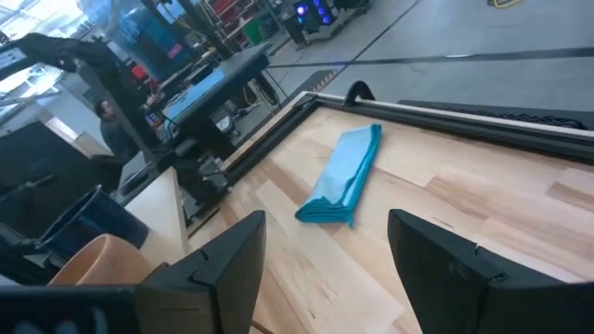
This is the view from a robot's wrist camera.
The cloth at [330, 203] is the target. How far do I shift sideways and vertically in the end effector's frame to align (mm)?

37 millimeters right, then 148 millimeters down

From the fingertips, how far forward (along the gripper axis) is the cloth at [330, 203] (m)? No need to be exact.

0.30 meters

